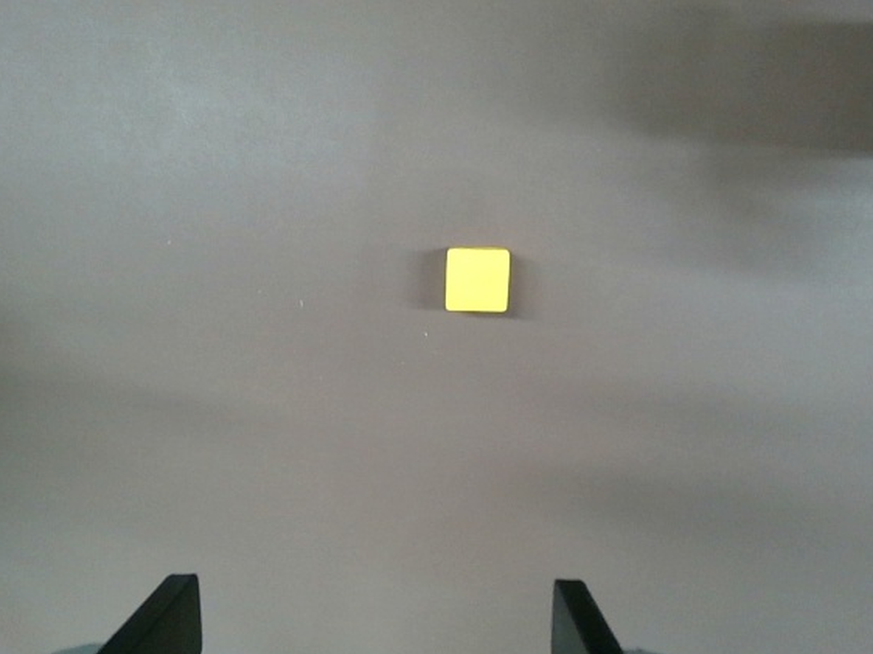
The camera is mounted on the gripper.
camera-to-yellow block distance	48 centimeters
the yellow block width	5 centimeters
